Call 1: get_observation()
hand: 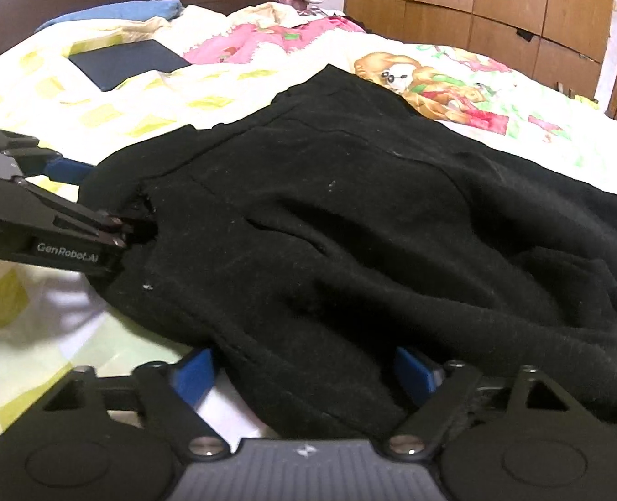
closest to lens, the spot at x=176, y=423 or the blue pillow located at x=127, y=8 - the spot at x=176, y=423
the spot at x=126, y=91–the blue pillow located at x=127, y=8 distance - 425 millimetres
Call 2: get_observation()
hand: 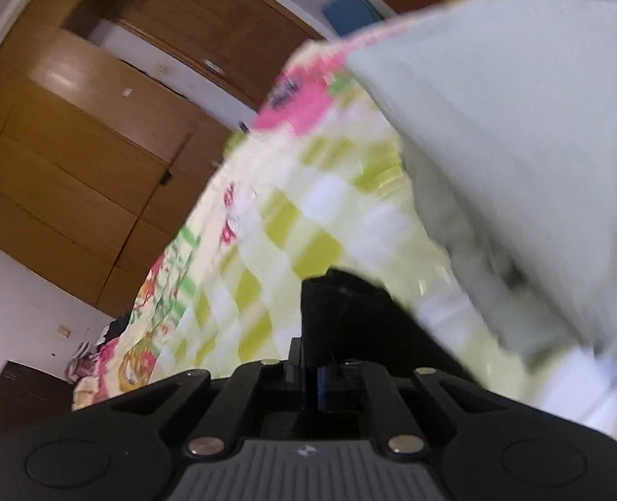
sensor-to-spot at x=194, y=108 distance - 2072 millimetres
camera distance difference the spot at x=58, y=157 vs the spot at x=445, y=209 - 1675 millimetres
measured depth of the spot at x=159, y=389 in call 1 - 75 millimetres
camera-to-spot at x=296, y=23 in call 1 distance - 1042 millimetres
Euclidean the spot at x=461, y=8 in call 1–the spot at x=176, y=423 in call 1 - 2262 millimetres
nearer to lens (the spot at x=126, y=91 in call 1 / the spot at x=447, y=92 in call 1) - the spot at x=126, y=91 in call 1
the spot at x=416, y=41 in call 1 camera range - 1772 millimetres
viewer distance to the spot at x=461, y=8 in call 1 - 1496 millimetres
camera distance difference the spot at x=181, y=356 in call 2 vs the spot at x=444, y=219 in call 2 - 445 millimetres
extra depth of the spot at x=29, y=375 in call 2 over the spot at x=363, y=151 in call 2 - 863 millimetres
